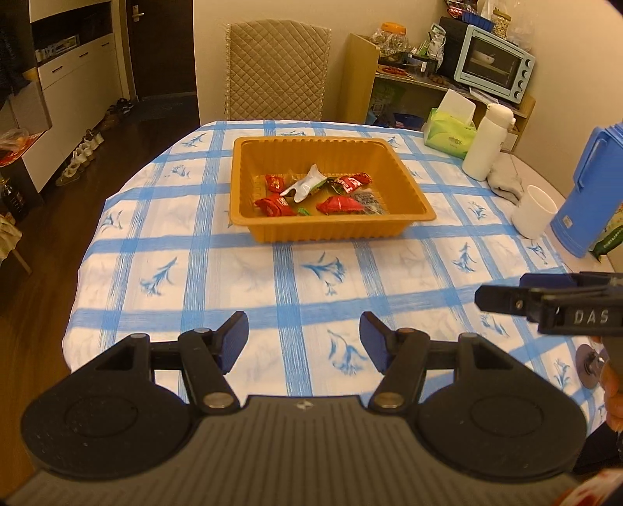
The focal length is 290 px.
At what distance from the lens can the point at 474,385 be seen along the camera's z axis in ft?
0.192

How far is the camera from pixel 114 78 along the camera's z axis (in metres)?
2.074

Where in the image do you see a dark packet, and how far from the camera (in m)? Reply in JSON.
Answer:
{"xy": [368, 200], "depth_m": 0.445}

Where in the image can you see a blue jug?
[592, 187]

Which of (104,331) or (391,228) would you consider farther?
(391,228)

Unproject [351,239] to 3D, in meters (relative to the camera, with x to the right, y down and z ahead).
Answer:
(0.067, -0.011, 0.418)

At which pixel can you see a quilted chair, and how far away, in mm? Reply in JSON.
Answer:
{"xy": [276, 70], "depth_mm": 1057}

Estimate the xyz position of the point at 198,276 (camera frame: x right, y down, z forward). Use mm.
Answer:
(-136, 38, 353)

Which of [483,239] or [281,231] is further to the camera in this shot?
[483,239]

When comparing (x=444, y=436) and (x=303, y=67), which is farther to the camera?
(x=303, y=67)

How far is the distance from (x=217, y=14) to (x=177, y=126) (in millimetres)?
1380

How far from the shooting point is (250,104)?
1142 mm

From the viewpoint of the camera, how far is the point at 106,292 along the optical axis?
0.319 m

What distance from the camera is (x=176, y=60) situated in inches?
90.34

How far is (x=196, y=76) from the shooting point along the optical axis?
120.1cm

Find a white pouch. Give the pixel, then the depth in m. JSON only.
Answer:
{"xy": [306, 185], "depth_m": 0.450}

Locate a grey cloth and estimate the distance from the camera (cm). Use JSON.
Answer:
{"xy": [506, 182], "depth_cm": 54.5}

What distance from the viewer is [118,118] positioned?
2.148 metres

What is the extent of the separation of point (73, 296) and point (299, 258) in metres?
1.346

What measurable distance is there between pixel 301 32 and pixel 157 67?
2275 mm

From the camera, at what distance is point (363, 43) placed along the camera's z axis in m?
0.959

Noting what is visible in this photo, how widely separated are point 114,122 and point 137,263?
8.546ft

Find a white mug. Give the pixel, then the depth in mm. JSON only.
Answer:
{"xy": [534, 212], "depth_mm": 426}
